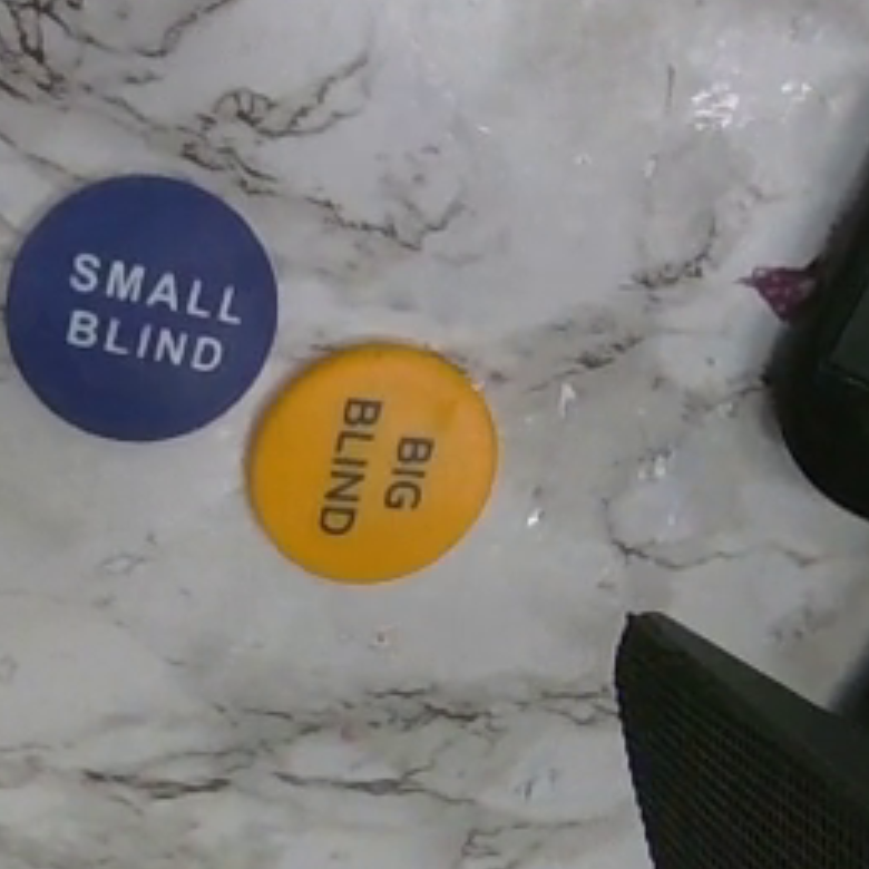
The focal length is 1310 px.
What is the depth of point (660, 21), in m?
0.233
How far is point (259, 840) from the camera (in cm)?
28.6
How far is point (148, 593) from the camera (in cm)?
25.6
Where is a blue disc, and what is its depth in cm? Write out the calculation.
Pixel: (138, 309)
Opposite edges: (8, 309), (275, 309)
Apparent span = 275 - 8 = 267 px
Real span ≈ 4.7 cm
Distance = focal length × real span / apparent span = 1310 × 4.7 / 267 = 23.1 cm
